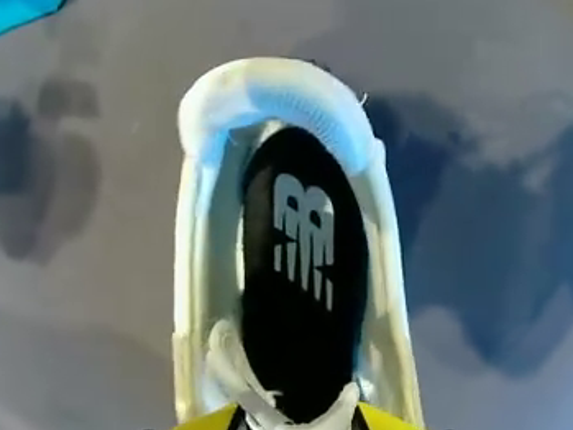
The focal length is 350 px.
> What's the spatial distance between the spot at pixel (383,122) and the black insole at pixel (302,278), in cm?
9.8 cm.
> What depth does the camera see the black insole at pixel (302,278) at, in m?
0.150 m.
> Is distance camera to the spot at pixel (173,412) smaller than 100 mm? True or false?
False.
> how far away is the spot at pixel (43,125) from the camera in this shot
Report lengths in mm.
196 mm.
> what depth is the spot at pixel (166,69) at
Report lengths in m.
0.188 m.
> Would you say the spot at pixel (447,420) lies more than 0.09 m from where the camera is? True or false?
True.
